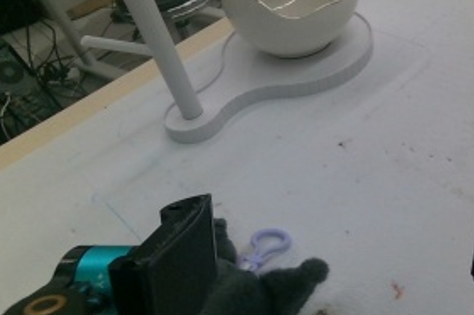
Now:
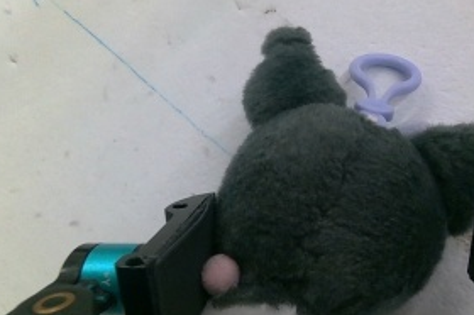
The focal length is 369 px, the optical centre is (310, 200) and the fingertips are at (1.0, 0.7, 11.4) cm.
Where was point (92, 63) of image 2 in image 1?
[116, 233]
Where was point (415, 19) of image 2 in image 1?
[296, 208]
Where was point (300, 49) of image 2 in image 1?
[219, 230]
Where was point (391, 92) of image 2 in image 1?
[267, 250]
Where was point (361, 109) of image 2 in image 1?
[246, 260]
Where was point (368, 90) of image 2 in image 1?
[255, 249]
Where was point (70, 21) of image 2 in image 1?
[109, 209]
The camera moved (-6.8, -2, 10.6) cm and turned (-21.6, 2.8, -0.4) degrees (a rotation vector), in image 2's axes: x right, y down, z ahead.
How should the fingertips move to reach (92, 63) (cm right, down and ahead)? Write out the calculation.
Match in image 1: (116, 233)
Lens distortion: small, but the parallax is too slight for a reliable depth
Depth by eye ≈ 16.3 cm
Right of the camera = (x - centre x) * depth / focal length = (92 - 310) * 16.3 / 369 = -9.6 cm
Down from the camera = (y - centre y) * depth / focal length = (63 - 200) * 16.3 / 369 = -6.1 cm
From the fingertips = (right, down, depth) - fingertips = (-9.6, -6.1, 16.3) - (1.0, 0.7, 11.4) = (-10.6, -6.8, 4.9) cm
Would closing now pinch that exact spot? no
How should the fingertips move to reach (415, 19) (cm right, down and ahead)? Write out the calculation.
Match in image 1: (296, 208)
Lens distortion: small
Corrected for the turn = (296, 208) rotated by (21.6, -2.8, 0.4) degrees = (277, 63)
Disparity in x = 277 - 415 = -138 px
Pixels from centre = 277 - 310 = -33 px
Depth = (focal length * move right - pixels from centre * move ahead) / disparity = (369 * (-6.8) - (-33) * 10.6) / (-138) = (-2509.2 - (-349.8)) / (-138) = -2159.4 / (-138) = 15.6 cm
Right of the camera = (x - centre x) * depth / focal length = (415 - 310) * 15.6 / 369 = 4.4 cm
Down from the camera = (y - centre y) * depth / focal length = (19 - 200) * 15.6 / 369 = -7.7 cm
From the fingertips = (right, down, depth) - fingertips = (4.4, -7.7, 15.6) - (1.0, 0.7, 11.4) = (3.4, -8.4, 4.2) cm
Would closing now pinch that exact spot? no
